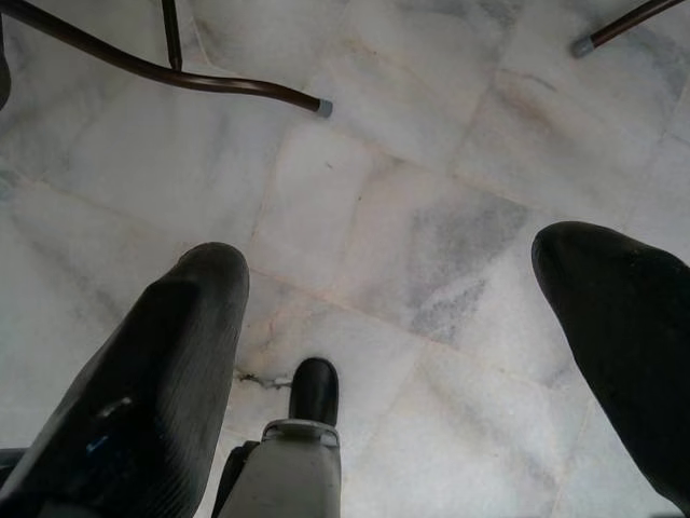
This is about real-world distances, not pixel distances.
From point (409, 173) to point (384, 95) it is 14.0 cm.
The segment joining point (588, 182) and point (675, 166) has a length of 14.3 cm.
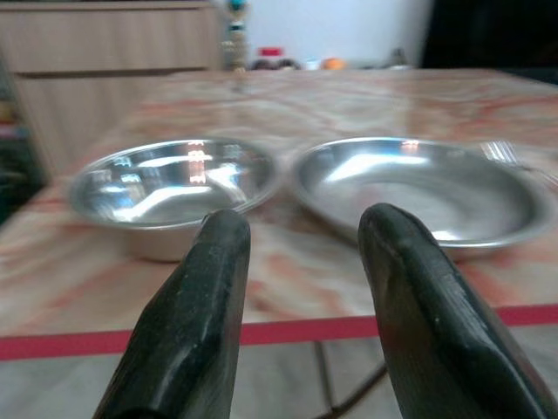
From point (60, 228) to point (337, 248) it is 22.3 cm.
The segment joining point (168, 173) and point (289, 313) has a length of 16.9 cm.
